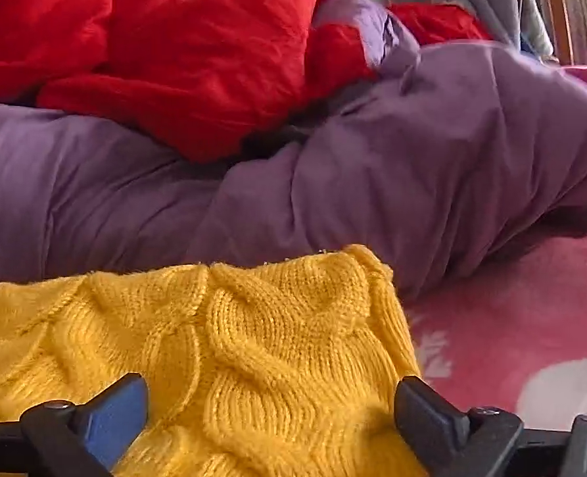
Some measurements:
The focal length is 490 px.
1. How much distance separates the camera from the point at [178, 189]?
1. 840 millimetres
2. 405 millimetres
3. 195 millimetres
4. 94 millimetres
2.
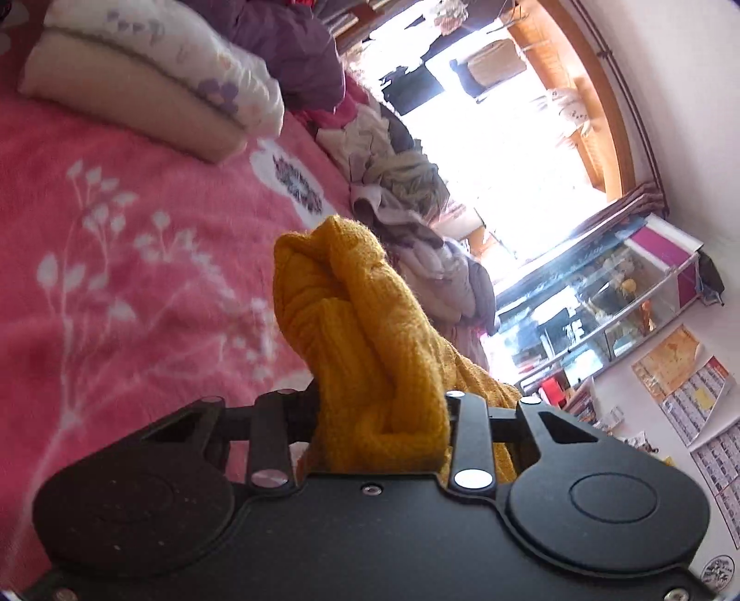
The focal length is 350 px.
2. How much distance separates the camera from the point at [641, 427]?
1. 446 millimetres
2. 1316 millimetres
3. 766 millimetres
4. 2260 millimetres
2.
